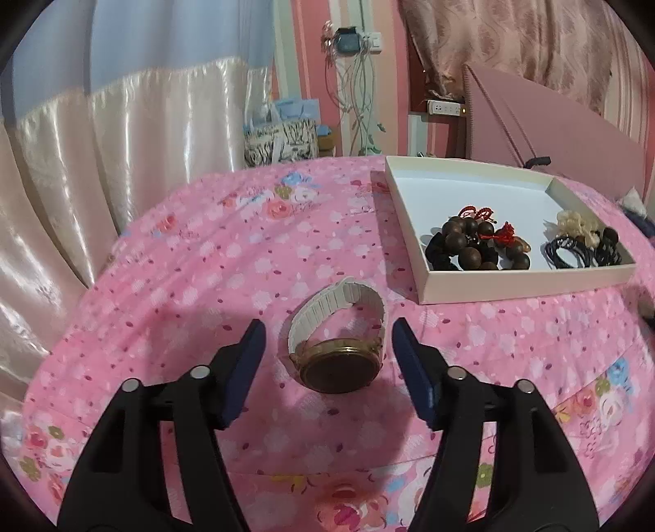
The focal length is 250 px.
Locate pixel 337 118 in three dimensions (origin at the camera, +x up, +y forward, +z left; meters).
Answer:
(0.595, 0.943, -0.041)

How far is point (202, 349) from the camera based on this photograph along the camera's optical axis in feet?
0.495

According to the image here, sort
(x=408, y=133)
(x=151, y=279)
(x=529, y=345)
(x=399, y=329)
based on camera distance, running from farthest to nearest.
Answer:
(x=408, y=133)
(x=151, y=279)
(x=529, y=345)
(x=399, y=329)

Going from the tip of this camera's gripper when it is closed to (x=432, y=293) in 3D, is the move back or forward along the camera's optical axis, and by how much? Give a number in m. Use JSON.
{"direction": "forward", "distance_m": 0.038}

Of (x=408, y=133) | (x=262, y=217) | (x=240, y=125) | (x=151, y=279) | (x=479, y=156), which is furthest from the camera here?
(x=408, y=133)

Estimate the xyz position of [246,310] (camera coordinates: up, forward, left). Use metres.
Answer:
(-0.037, 0.179, 0.060)

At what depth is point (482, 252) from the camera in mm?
197

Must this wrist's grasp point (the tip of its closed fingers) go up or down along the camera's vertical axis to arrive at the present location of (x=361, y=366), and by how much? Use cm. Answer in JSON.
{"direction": "down", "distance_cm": 2.1}

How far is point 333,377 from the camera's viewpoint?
12.6 cm

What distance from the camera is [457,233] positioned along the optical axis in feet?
0.635

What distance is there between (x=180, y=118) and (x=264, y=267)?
41.2 cm

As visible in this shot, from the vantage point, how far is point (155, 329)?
161 mm

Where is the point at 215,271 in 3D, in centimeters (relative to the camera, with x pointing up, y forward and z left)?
(-0.9, 20.6, 9.8)

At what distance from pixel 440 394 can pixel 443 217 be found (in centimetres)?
23.9

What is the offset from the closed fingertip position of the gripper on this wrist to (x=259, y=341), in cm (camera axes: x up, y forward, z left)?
(-0.1, -2.6, 3.0)

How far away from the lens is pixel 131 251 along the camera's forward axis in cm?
25.1

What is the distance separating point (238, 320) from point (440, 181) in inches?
12.96

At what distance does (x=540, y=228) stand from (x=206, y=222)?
42.1 centimetres

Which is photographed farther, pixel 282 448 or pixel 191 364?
pixel 191 364

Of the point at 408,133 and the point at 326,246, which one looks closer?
the point at 326,246

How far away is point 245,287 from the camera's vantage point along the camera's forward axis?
19.5 cm

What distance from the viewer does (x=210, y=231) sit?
0.256 meters

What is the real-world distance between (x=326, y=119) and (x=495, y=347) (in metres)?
1.047

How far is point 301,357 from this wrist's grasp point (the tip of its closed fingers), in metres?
0.021

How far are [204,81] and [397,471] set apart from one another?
24.58 inches

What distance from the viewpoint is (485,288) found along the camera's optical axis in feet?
0.530

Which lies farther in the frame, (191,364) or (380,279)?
(380,279)
